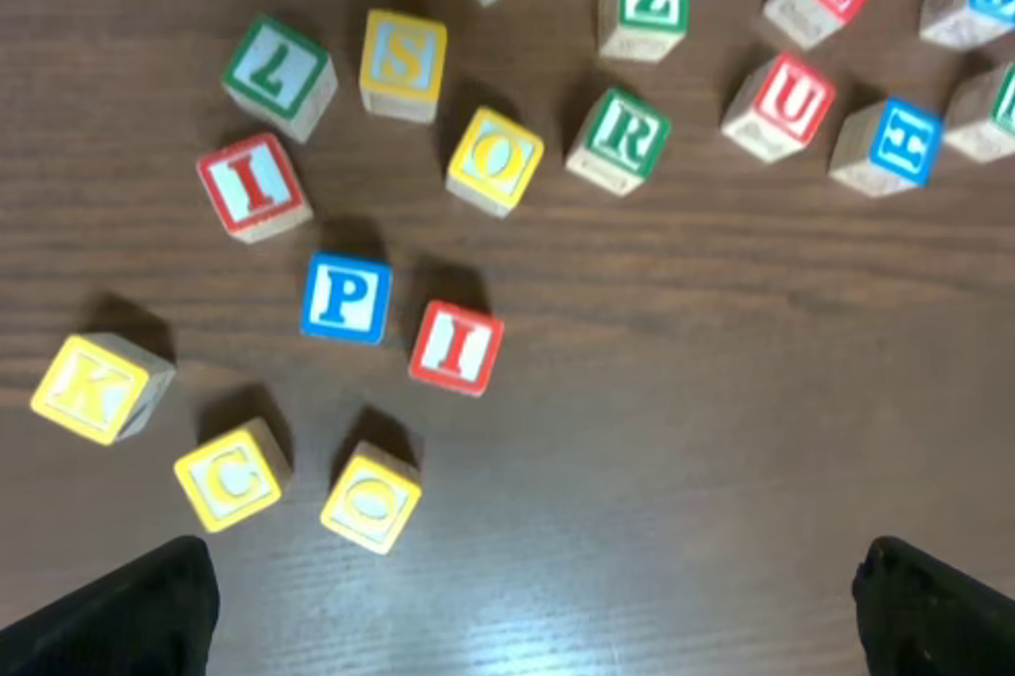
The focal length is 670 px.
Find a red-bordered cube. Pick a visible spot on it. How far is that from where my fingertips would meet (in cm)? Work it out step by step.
Where the fingertips would meet: pixel (523, 578), depth ~ 9.5 cm
Red-bordered cube: pixel (458, 343), depth ~ 25.9 cm
Forward = object depth - fingertip depth = 25.9 - 9.5 = 16.4 cm
Right of the fingertips ~ -2.7 cm
Down from the fingertips ~ -3.3 cm
Total distance = sqrt(forward**2 + right**2 + down**2) = sqrt(16.4**2 + (-2.7)**2 + (-3.3)**2) = 16.9 cm
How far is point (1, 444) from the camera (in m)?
0.258
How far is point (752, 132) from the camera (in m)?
0.294
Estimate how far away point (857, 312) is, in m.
0.324
